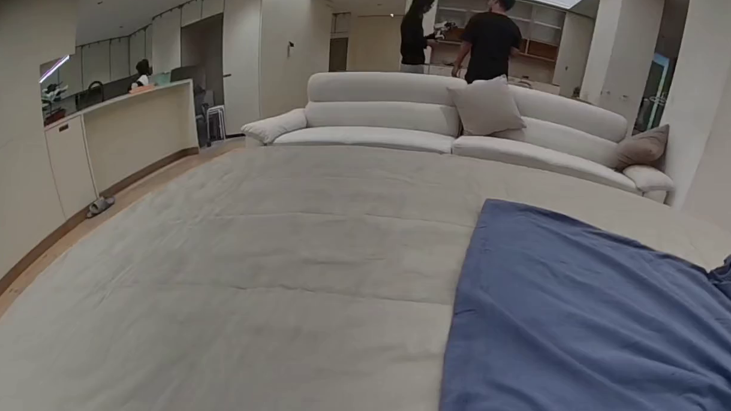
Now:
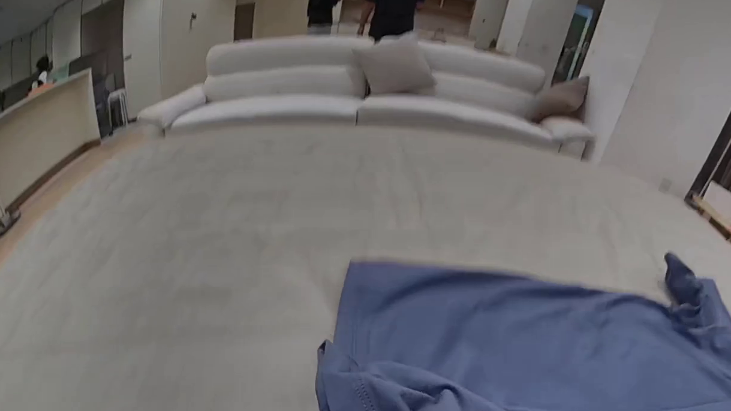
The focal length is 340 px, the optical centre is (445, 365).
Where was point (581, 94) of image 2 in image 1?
[662, 143]
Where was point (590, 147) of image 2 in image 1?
[671, 196]
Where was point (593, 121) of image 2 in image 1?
[674, 172]
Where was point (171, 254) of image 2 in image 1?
[295, 231]
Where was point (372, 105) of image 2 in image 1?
[465, 143]
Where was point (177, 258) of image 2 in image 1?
[301, 234]
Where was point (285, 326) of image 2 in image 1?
[407, 295]
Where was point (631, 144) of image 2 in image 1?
[709, 193]
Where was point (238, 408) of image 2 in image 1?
[360, 349]
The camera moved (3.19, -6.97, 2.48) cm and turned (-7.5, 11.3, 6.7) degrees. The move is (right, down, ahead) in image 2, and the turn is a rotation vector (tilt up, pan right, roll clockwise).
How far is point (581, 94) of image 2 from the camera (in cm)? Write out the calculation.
In image 1: (662, 143)
Lens distortion: too large to triangulate
Depth ≈ 156.4 cm
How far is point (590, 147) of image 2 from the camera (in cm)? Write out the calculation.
In image 1: (671, 196)
Lens distortion: too large to triangulate
Depth ≈ 165.1 cm
